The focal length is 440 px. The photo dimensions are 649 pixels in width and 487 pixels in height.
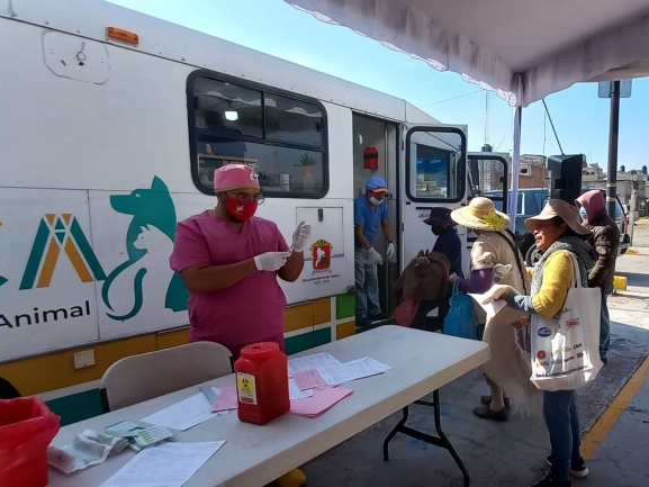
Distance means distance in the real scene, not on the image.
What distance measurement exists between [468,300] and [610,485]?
139 cm

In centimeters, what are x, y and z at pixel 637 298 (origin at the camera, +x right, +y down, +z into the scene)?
(541, 95, 777)

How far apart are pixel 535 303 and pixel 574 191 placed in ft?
7.04

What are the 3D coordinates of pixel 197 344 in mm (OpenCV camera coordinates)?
(-593, 472, 2045)

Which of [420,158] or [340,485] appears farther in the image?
[420,158]

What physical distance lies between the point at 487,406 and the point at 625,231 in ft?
30.1

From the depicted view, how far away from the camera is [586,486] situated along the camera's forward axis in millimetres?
2609

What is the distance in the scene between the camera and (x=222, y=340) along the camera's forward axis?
2178mm

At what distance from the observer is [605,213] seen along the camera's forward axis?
4465 mm

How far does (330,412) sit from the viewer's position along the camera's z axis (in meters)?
1.55

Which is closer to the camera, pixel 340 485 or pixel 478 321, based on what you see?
pixel 340 485

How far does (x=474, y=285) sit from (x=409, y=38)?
1713 millimetres

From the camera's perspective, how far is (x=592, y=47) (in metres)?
3.58

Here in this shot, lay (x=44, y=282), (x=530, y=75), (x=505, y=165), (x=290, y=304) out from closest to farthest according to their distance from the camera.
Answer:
(x=44, y=282)
(x=290, y=304)
(x=530, y=75)
(x=505, y=165)

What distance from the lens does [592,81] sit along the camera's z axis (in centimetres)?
392

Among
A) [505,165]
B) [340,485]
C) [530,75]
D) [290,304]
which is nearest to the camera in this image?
[340,485]

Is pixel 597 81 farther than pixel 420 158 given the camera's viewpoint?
No

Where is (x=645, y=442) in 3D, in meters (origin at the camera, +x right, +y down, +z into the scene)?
(2.20, 1.37, 3.09)

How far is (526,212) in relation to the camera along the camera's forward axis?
11601 millimetres

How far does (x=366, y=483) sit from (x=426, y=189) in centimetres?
322

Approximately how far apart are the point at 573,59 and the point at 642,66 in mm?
570

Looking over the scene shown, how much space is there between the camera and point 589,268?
2542mm

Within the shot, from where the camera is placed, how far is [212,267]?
209cm
